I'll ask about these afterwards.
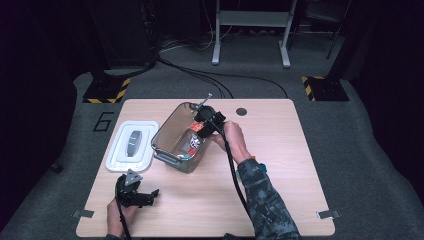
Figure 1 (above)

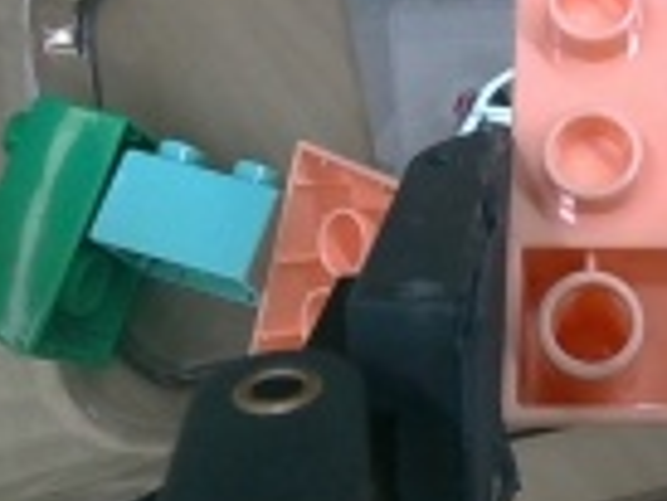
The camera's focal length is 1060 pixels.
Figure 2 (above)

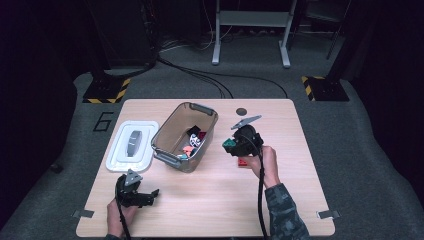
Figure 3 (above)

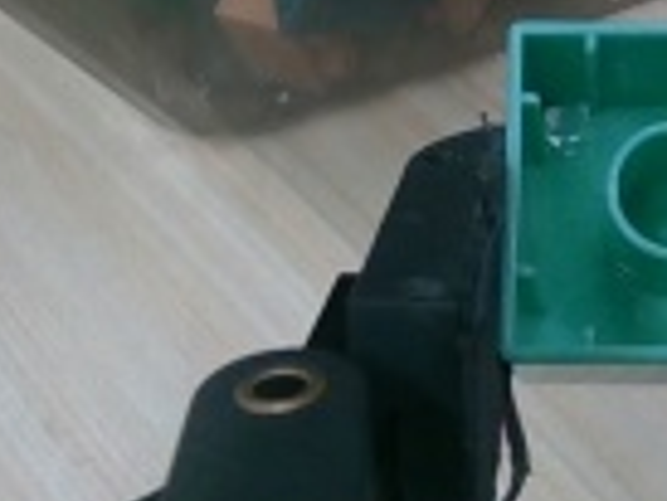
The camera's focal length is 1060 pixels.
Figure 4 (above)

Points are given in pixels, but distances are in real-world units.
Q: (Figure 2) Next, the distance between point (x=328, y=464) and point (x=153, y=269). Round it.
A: 17 centimetres
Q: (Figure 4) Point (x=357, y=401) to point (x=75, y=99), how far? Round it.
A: 24 centimetres
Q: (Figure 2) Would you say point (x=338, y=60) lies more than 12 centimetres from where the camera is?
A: yep
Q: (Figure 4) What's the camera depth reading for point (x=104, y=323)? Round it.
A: 27 centimetres
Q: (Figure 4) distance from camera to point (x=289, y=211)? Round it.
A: 27 centimetres
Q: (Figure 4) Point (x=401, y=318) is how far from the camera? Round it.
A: 7 centimetres
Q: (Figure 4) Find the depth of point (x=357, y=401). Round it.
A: 7 centimetres
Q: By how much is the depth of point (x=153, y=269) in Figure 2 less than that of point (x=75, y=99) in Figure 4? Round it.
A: 7 centimetres
